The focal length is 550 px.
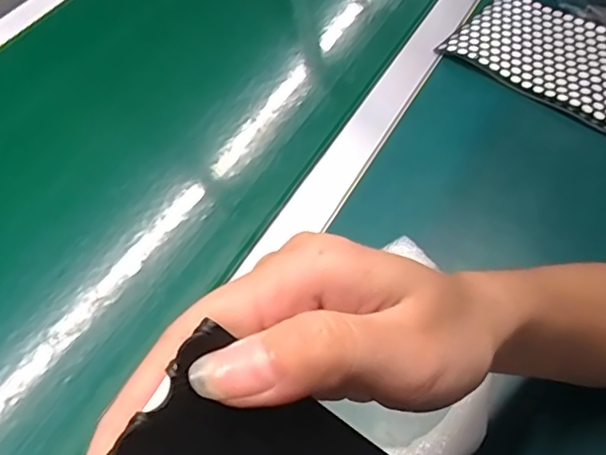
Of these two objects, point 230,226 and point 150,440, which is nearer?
point 150,440

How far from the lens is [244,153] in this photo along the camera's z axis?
51.2cm

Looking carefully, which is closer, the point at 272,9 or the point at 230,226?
the point at 230,226

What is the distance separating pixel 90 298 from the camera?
0.443 m

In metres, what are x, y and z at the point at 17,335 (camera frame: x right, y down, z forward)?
(-0.209, 0.081, 0.443)

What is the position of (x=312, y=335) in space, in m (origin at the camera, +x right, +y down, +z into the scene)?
(0.002, 0.024, 0.124)

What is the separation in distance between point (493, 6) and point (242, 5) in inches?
32.17

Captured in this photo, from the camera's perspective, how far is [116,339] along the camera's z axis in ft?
1.357

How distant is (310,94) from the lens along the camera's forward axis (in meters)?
0.551

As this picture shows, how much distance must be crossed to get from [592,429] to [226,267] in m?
0.290

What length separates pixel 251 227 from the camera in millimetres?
469

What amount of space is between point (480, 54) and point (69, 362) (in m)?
0.454

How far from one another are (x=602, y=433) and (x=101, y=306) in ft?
1.184

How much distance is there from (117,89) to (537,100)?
113.2 cm

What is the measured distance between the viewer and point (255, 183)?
0.488 meters

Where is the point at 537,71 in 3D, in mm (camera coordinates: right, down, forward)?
(231, -154, 526)

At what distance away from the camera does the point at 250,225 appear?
0.471 metres

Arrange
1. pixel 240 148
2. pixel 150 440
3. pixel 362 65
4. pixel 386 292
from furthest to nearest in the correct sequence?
pixel 362 65 > pixel 240 148 > pixel 386 292 > pixel 150 440

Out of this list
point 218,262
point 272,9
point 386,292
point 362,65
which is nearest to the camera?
point 386,292

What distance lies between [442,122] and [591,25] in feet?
0.661

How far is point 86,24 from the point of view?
4.329ft

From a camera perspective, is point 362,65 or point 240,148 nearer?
point 240,148

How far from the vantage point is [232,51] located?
53.94 inches
